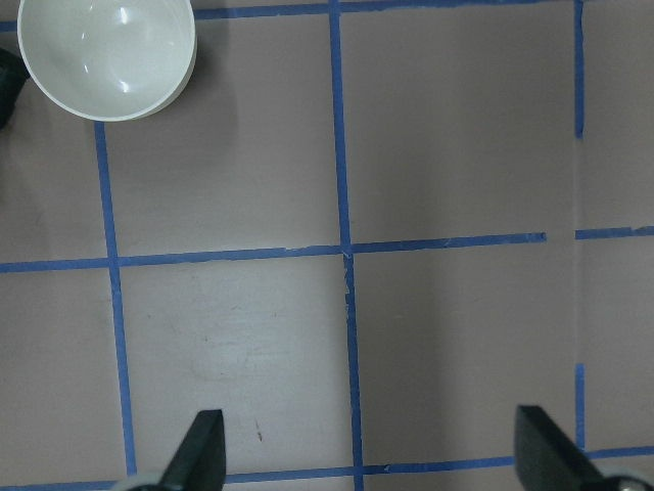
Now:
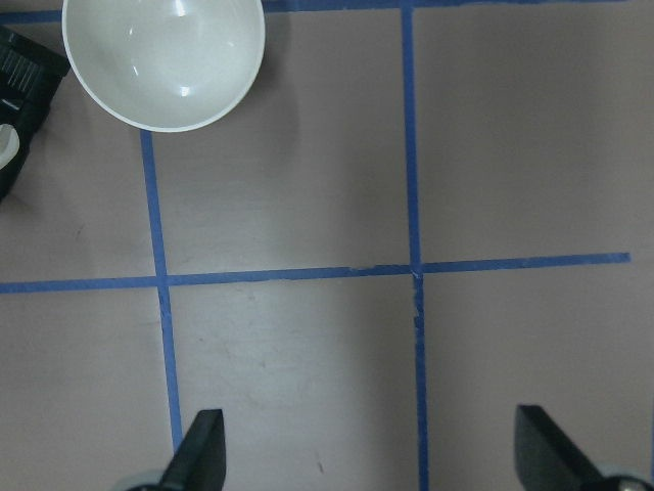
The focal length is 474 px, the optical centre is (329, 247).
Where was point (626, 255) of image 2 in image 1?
[543, 235]
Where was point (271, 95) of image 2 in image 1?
[211, 92]
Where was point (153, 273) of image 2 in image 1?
[105, 255]
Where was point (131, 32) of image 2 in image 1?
[83, 37]
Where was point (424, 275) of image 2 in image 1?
[354, 255]
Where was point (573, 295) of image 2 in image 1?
[493, 273]
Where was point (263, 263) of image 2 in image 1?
[205, 244]
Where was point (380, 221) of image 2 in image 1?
[312, 205]
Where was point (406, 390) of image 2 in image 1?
[340, 363]
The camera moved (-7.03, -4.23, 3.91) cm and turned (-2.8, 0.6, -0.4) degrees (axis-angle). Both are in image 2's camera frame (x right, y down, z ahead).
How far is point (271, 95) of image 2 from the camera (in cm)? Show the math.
Same point in image 1: (211, 92)
Lens distortion: small
With the camera's turn undone = (211, 92) rotated by (2.8, -0.6, 0.4) degrees = (205, 65)
Disparity in x = 205 - 271 = -66 px
Pixels from centre = 205 - 329 = -124 px
Depth = (focal length * move right - pixels from centre * move ahead) / disparity = (474 * (-7.03) - (-124) * 3.91) / (-66) = (-3332.22 - (-484.84)) / (-66) = -2847.38 / (-66) = 43.1 cm
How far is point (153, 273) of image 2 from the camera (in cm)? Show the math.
Same point in image 1: (105, 255)
Lens distortion: small
With the camera's turn undone = (105, 255) rotated by (2.8, -0.6, 0.4) degrees = (99, 230)
Disparity in x = 99 - 153 = -54 px
Pixels from centre = 99 - 329 = -230 px
Depth = (focal length * move right - pixels from centre * move ahead) / disparity = (474 * (-7.03) - (-230) * 3.91) / (-54) = (-3332.22 - (-899.3)) / (-54) = -2432.92 / (-54) = 45.1 cm
